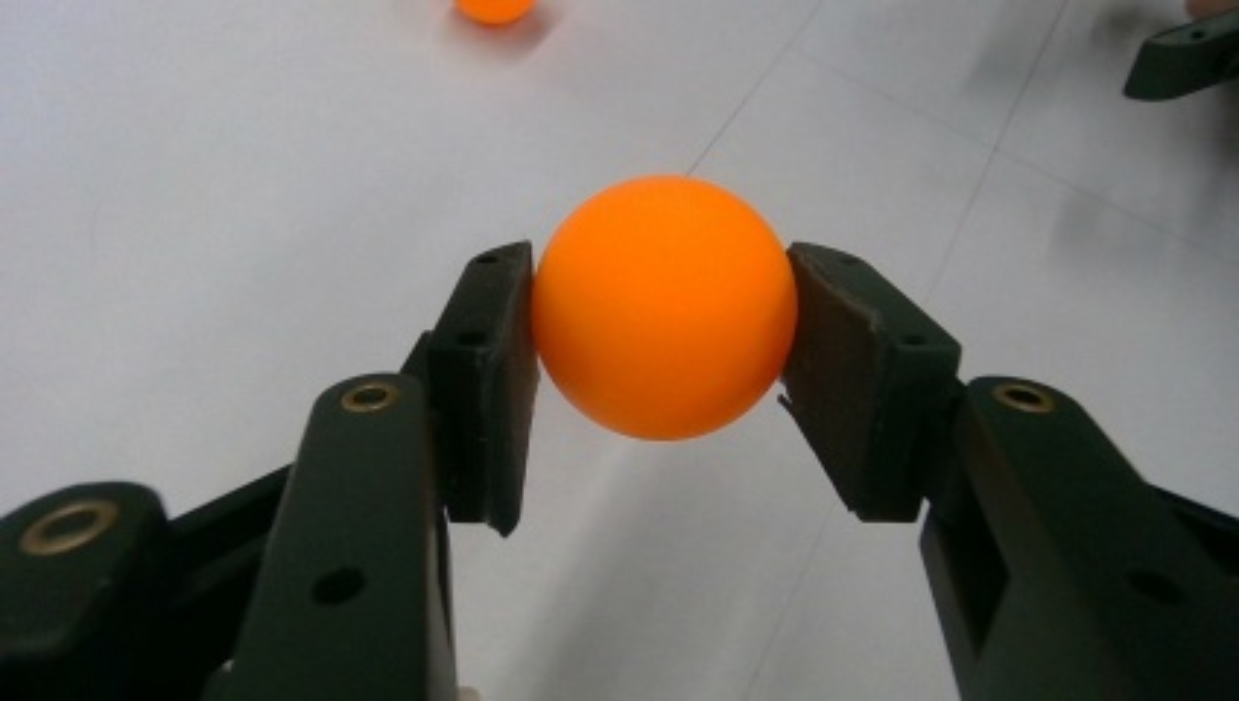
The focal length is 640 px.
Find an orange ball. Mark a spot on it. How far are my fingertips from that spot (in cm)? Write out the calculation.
Where the fingertips would meet: pixel (647, 323), depth ≈ 10.8 cm
Orange ball: pixel (664, 284), depth ≈ 9.3 cm
Forward = object depth − fingertip depth = 9.3 − 10.8 = -1.5 cm
Right of the fingertips ≈ 0.2 cm
Down from the fingertips ≈ -0.5 cm
Distance = √(forward² + right² + down²) = √((-1.5)² + 0.2² + (-0.5)²) = 1.6 cm
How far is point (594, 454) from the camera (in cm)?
17.8
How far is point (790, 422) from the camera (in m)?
0.188
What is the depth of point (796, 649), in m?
0.160
